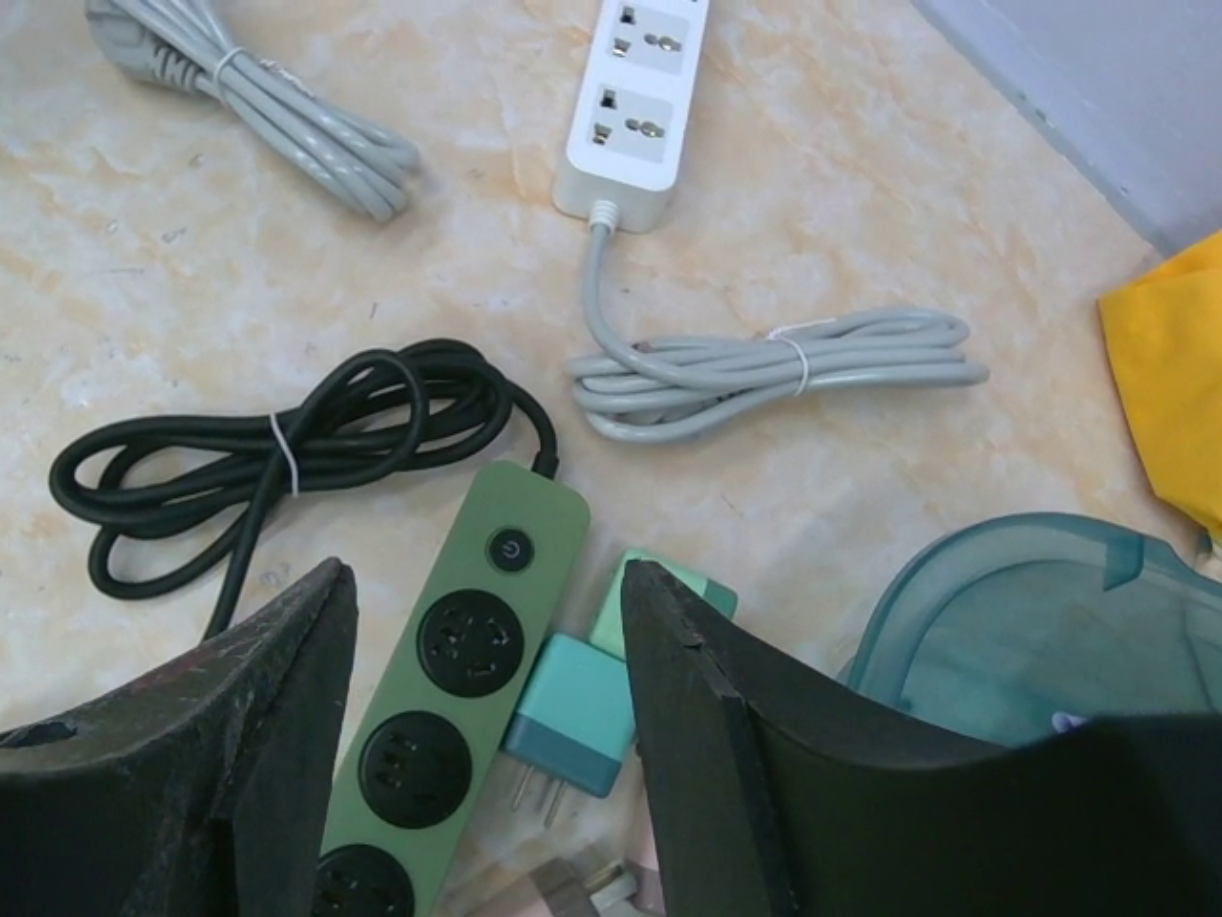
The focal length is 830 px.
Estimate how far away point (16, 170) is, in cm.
34.9
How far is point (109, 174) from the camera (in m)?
0.354
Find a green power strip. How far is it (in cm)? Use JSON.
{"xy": [417, 763], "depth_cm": 27.0}
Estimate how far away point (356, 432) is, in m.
0.310
